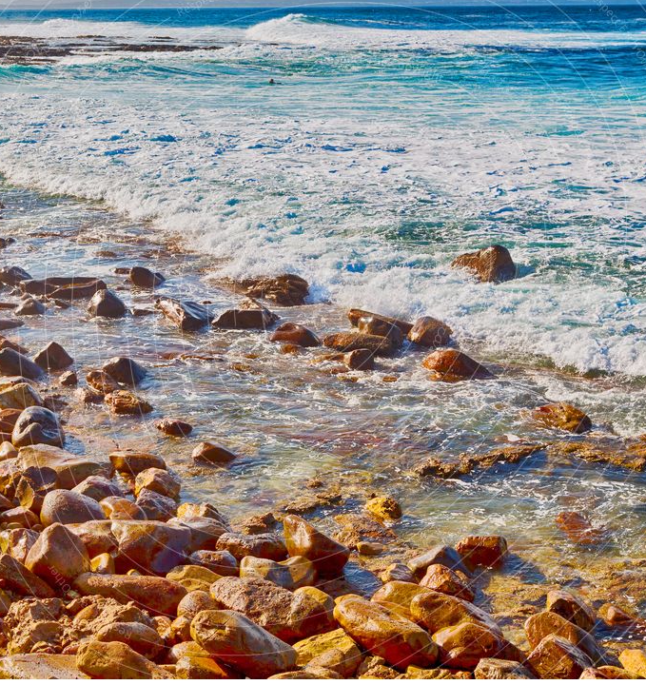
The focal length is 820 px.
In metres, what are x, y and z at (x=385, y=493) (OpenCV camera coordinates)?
(0.45, 1.09, 5.95)

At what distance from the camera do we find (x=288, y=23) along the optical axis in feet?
179

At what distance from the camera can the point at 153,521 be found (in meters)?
4.99

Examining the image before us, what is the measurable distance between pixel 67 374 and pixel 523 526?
4.46 m

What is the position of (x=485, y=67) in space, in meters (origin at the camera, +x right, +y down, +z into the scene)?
(6.13, -10.38, 30.60)

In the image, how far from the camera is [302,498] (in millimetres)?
5861

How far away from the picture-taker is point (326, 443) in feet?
21.8

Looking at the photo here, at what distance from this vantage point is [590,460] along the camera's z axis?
250 inches

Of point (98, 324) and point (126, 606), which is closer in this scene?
point (126, 606)

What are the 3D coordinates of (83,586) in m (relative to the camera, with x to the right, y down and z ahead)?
(-1.31, 1.34, 4.51)

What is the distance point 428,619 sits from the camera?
4.37 metres

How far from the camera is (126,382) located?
772cm

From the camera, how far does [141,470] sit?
607 cm

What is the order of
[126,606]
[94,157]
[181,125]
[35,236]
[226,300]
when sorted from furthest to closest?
[181,125] > [94,157] > [35,236] > [226,300] > [126,606]

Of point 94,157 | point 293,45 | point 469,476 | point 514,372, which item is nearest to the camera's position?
point 469,476

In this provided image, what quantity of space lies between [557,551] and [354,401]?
2.56 meters

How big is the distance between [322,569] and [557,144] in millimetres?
15233

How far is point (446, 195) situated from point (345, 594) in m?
10.6

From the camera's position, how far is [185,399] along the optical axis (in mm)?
7439

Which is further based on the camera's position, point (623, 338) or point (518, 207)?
point (518, 207)

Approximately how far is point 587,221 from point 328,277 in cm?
467

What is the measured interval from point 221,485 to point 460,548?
73.2 inches

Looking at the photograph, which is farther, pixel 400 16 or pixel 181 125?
pixel 400 16
